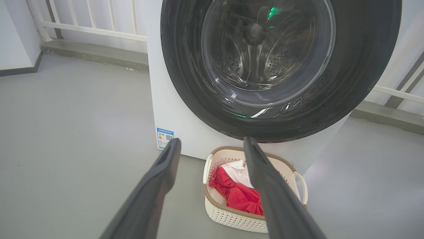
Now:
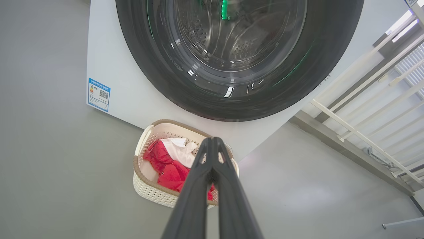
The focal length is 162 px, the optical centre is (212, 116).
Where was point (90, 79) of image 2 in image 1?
[158, 128]
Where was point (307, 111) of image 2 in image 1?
[372, 99]
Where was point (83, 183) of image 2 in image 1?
[167, 215]
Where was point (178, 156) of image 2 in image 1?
[239, 178]
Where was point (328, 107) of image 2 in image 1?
[397, 88]
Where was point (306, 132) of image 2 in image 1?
[380, 124]
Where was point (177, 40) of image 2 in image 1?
[216, 79]
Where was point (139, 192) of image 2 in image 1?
[213, 217]
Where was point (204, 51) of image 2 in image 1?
[240, 79]
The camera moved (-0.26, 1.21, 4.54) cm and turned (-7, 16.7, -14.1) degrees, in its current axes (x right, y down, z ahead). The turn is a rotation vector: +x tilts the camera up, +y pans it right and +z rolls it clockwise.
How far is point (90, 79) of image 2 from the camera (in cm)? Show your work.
Match in image 1: (158, 128)
Lens distortion: small
Corrected for the turn = (158, 128) rotated by (7, -16.7, 14.1) degrees = (99, 86)
Shift in x = 99 - 90 = 9 px, too small to triangulate
Estimated depth ≈ 47.2 cm
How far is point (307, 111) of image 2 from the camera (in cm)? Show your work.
Match in image 1: (372, 99)
Lens distortion: too large to triangulate
Estimated depth ≈ 155.1 cm
